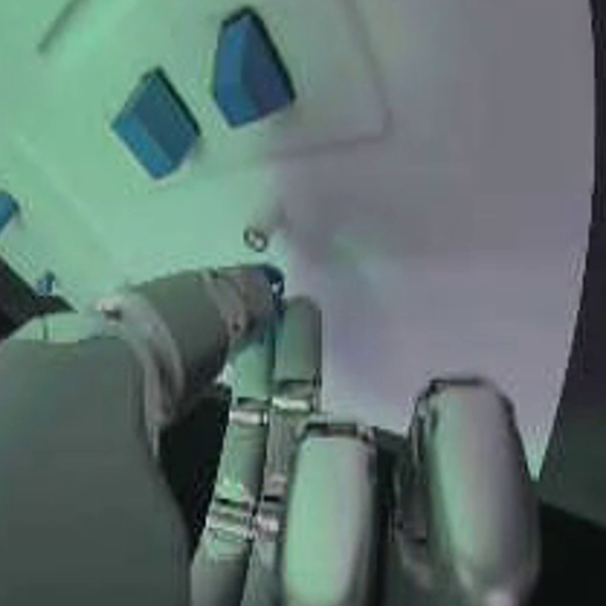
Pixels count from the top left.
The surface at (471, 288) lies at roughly 0.13 m from the camera.
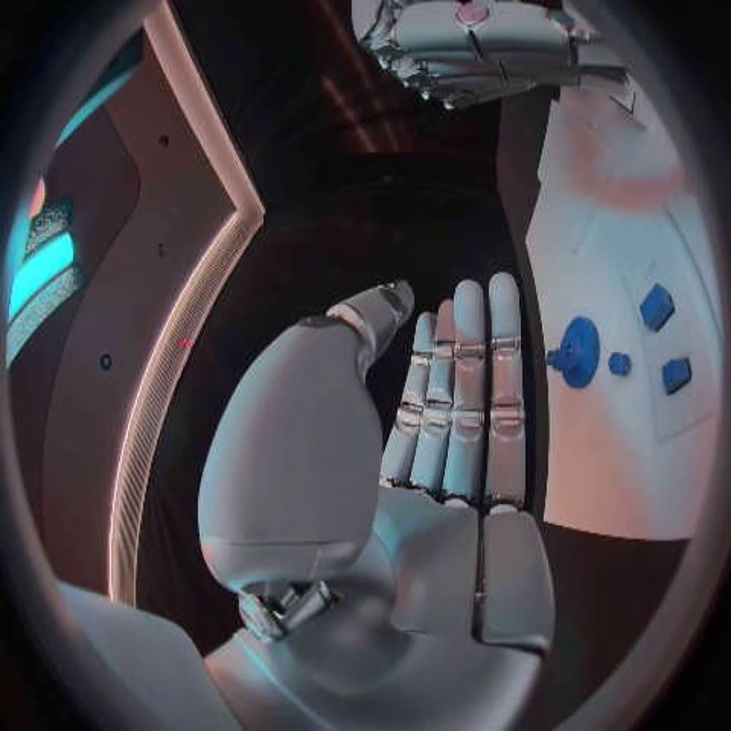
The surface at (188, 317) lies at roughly 1.23 m from the camera.
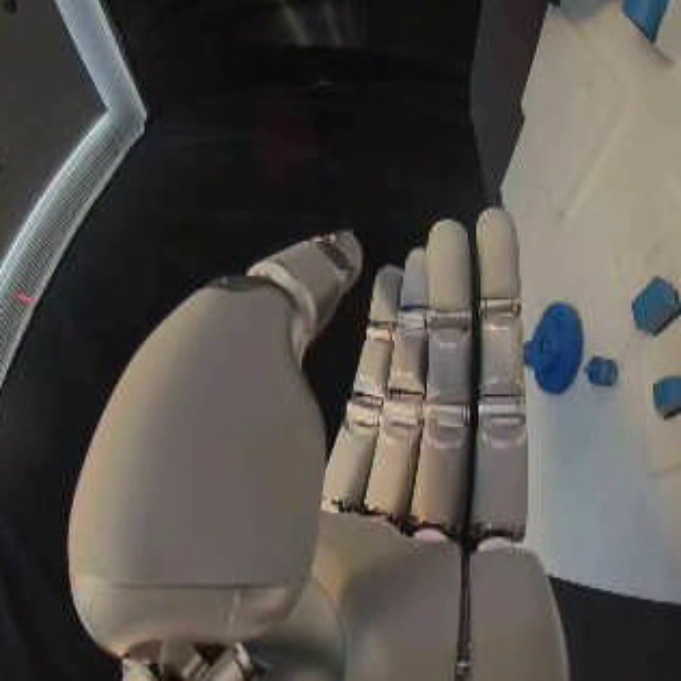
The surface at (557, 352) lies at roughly 0.19 m from the camera.
